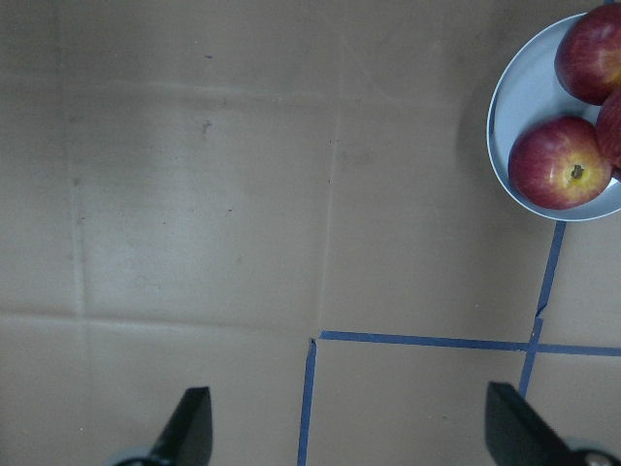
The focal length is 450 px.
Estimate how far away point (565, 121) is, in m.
0.370
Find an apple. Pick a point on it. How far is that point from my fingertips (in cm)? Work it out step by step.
Where the fingertips would meet: pixel (346, 396), depth: about 16.0 cm
Apple: pixel (559, 170), depth: about 36.3 cm
Ahead = object depth - fingertip depth = 36.3 - 16.0 = 20.3 cm
Right of the fingertips: about 18.8 cm
Down from the fingertips: about -11.0 cm
Distance = sqrt(ahead^2 + right^2 + down^2) = sqrt(20.3^2 + 18.8^2 + (-11.0)^2) = 29.8 cm
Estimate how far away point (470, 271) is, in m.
0.458
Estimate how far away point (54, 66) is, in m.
0.402
